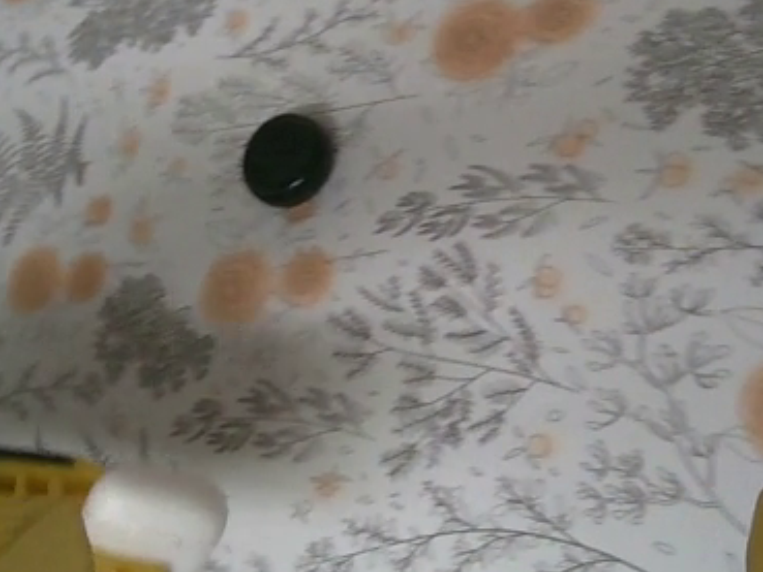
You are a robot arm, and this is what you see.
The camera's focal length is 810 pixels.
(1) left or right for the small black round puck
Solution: left
